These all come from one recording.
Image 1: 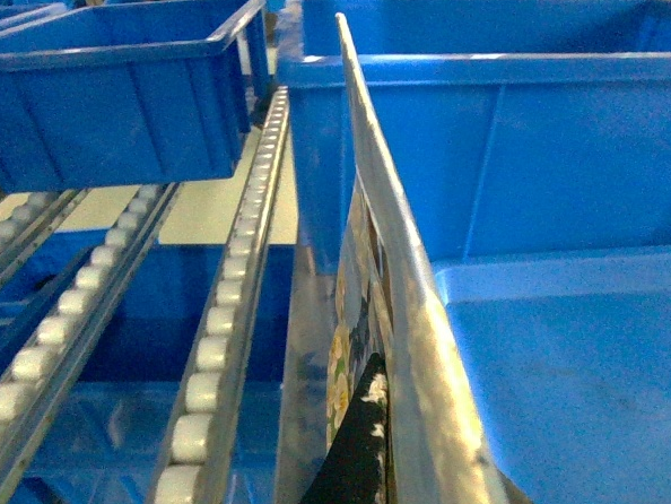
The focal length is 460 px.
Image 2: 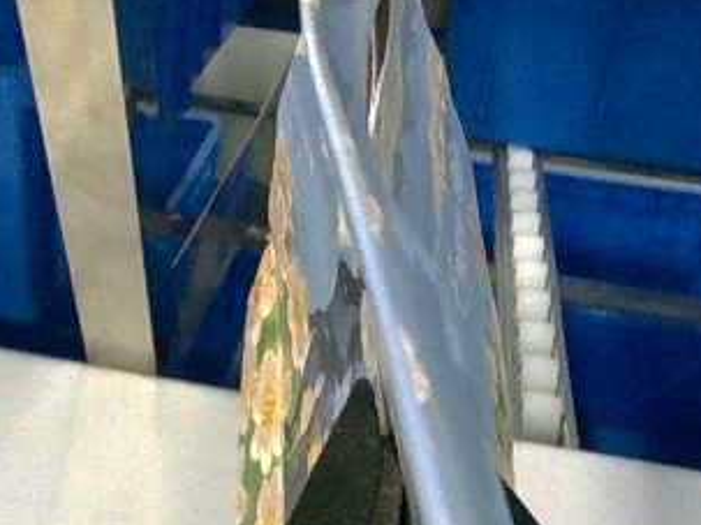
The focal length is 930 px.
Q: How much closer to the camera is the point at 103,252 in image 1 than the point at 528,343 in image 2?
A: 4.3 in.
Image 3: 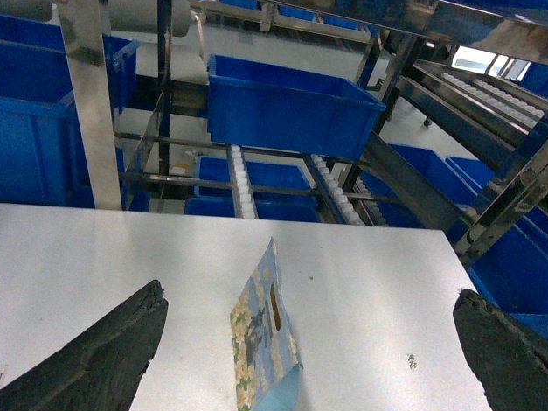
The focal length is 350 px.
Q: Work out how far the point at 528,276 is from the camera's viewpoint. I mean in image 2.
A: Approximately 25.6 in.
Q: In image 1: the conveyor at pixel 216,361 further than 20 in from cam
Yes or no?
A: No.
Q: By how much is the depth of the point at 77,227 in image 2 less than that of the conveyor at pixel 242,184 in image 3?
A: 14.7 in.
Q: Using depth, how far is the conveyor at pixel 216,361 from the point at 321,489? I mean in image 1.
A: Approximately 11.7 in.
